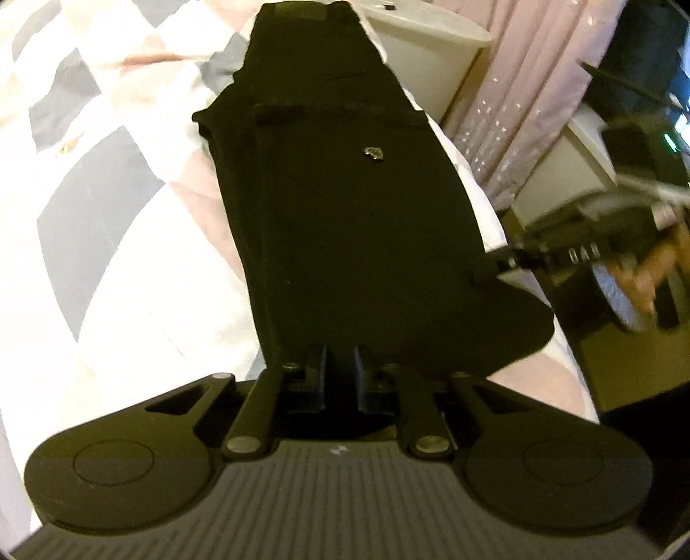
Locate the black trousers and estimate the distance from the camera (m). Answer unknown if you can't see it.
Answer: (345, 206), 0.218 m
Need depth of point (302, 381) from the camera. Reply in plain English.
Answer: The camera is separated from point (302, 381) by 0.102 m.
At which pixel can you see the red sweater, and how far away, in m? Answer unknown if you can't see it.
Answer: unknown
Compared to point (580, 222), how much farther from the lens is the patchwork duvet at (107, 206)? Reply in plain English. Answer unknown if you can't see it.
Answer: The extra depth of the patchwork duvet at (107, 206) over point (580, 222) is 0.031 m.
